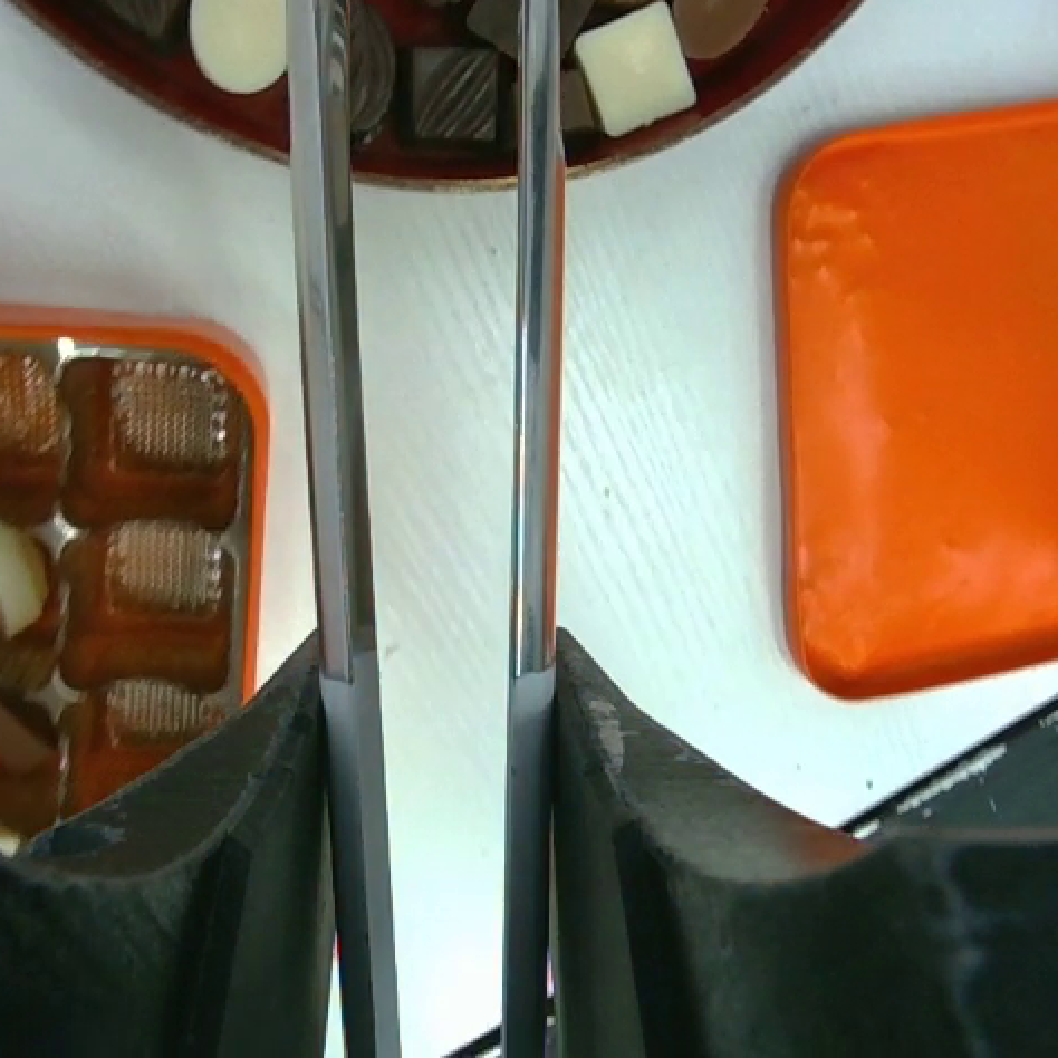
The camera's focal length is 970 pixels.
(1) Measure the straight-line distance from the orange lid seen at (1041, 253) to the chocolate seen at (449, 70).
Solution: 20.2 cm.
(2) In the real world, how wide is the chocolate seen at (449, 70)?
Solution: 2.4 cm.
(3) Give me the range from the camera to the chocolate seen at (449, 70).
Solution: 25.0 cm.
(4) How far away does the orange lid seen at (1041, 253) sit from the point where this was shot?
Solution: 31.0 cm.
